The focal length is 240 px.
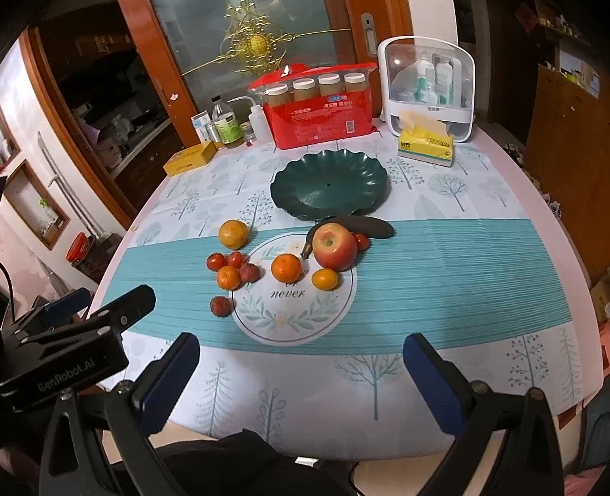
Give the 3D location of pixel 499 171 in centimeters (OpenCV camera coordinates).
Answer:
(48.3, -19.9, 43.8)

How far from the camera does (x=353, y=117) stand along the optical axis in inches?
22.88

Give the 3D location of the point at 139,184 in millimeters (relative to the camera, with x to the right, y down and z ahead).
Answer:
(-1134, -458, 1350)

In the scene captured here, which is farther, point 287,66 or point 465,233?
point 287,66

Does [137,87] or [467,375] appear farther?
[137,87]

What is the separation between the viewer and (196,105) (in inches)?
28.91

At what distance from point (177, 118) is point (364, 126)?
70.4 centimetres

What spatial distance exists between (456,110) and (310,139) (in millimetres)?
416

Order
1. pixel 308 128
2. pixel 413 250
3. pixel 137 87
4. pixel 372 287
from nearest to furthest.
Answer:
1. pixel 372 287
2. pixel 413 250
3. pixel 308 128
4. pixel 137 87

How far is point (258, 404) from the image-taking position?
258mm

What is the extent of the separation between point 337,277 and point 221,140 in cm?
68.0

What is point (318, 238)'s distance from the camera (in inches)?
13.68

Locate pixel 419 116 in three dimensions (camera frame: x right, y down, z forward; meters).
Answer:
(0.286, -0.333, 0.492)

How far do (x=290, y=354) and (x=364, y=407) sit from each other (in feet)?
0.387

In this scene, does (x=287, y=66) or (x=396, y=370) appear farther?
(x=287, y=66)

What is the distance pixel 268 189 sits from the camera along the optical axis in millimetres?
541

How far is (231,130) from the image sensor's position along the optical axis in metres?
0.713

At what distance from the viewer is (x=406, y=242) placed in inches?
14.63

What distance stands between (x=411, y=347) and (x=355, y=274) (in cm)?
25.0

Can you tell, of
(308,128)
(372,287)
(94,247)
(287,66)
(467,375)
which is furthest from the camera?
(94,247)

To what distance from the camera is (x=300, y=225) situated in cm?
44.4

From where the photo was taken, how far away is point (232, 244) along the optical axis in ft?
1.370

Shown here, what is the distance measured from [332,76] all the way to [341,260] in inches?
18.94
